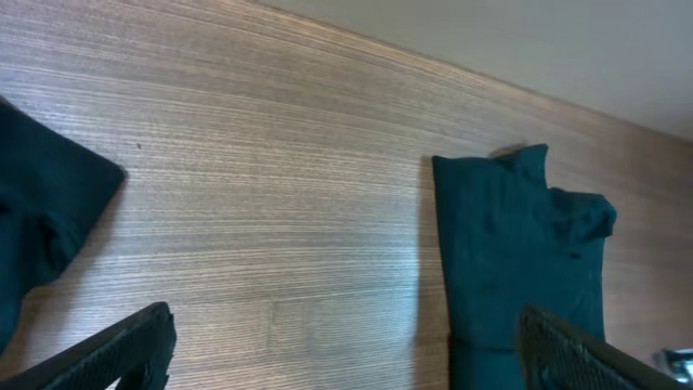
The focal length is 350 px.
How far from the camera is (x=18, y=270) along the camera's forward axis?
0.196 meters

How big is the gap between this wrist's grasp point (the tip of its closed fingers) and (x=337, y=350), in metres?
0.254

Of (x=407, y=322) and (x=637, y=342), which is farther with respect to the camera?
(x=637, y=342)

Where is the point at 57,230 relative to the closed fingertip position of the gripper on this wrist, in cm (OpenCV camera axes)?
(-18.2, -1.2, 12.4)

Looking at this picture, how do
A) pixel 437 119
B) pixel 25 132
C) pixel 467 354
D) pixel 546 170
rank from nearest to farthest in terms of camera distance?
pixel 25 132 < pixel 467 354 < pixel 437 119 < pixel 546 170

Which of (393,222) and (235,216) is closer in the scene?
(235,216)

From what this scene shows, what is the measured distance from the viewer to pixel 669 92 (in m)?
0.503

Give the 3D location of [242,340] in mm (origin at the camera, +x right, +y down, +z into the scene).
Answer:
(-88, 120, 291)

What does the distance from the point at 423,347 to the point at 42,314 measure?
32.5 cm

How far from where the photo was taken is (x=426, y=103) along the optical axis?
419mm

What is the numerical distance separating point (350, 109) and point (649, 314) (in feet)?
1.921

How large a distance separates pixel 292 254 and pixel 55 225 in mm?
172

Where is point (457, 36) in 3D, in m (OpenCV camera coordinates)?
(0.122, -0.177, 0.388)

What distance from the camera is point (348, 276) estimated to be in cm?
34.1

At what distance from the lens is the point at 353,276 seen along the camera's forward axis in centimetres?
34.3

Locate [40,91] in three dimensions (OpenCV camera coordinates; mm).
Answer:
(-228, -78, 258)

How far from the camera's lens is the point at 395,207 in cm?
37.8

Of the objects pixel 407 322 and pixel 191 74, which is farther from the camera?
pixel 407 322

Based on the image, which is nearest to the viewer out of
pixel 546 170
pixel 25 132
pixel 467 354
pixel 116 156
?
pixel 25 132

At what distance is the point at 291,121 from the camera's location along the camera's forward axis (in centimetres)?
34.1

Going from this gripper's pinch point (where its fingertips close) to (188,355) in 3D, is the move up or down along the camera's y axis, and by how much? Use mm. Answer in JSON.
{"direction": "down", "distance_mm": 91}

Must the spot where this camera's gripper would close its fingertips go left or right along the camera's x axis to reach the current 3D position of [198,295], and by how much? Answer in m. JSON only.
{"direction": "left", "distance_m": 0.119}

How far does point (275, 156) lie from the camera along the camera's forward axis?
32.9 cm

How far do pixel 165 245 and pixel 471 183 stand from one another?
308 mm

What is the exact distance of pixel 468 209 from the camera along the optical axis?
0.381 meters

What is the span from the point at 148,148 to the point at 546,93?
52.9 centimetres

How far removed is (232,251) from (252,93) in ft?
0.481
